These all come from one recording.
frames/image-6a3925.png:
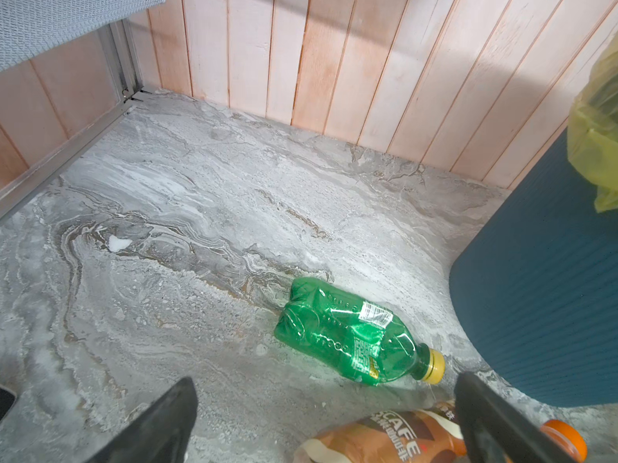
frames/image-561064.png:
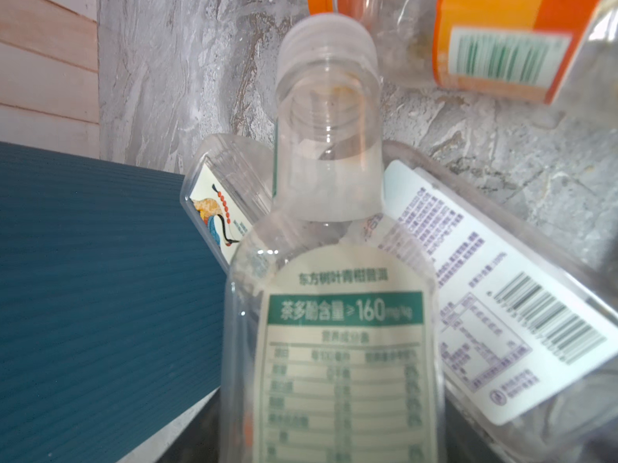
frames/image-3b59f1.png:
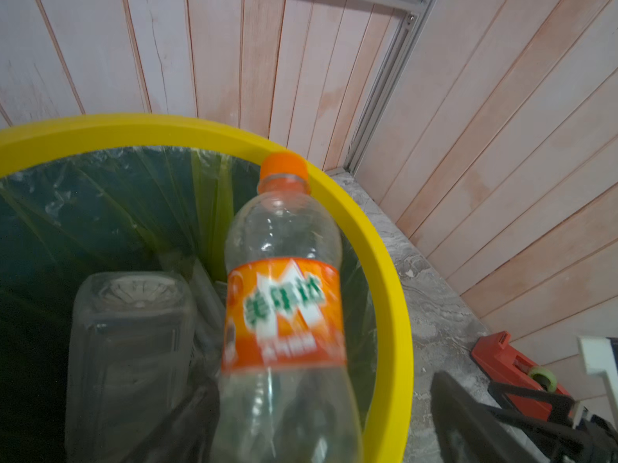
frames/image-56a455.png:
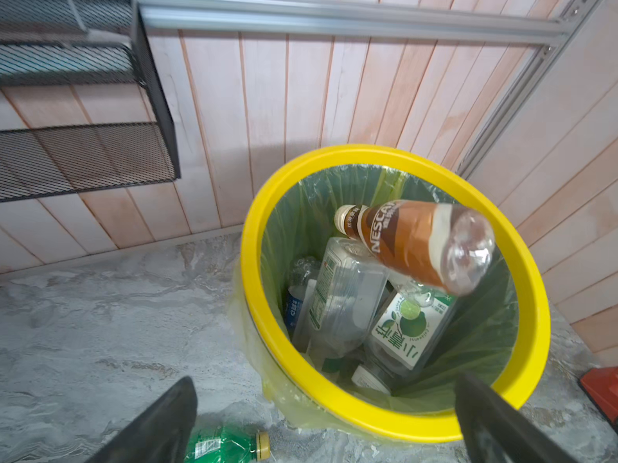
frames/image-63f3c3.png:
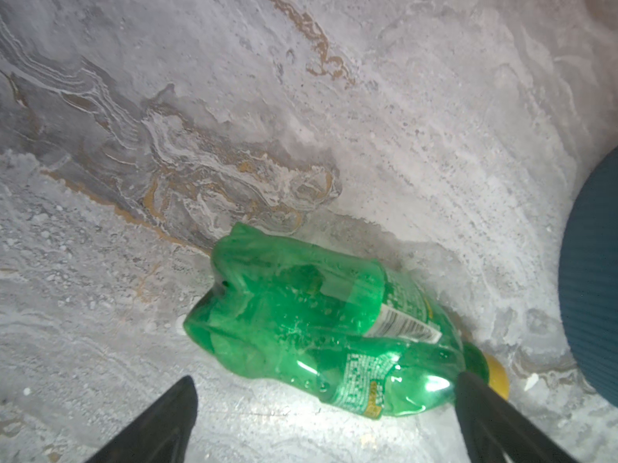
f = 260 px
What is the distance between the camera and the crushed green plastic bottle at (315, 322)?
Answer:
99 millimetres
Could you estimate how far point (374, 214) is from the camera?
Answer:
151 millimetres
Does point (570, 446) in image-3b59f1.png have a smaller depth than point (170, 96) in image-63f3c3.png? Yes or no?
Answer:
no
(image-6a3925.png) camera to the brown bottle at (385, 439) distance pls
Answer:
168 millimetres
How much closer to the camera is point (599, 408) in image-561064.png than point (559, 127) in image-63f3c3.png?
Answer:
87 millimetres
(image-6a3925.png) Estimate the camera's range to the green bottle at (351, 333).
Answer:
230 millimetres
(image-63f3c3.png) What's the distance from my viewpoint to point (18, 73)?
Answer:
135 millimetres
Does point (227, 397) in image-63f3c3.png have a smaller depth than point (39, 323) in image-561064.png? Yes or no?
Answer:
no
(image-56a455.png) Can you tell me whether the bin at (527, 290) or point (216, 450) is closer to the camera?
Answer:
the bin at (527, 290)
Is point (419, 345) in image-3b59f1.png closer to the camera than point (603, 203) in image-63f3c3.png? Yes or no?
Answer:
no
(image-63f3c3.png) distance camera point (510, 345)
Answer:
159 millimetres
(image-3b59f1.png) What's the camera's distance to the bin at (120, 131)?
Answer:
198 millimetres
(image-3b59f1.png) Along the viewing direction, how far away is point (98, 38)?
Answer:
325 millimetres
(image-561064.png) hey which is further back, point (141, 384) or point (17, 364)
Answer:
point (141, 384)
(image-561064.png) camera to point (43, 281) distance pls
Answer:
123 millimetres
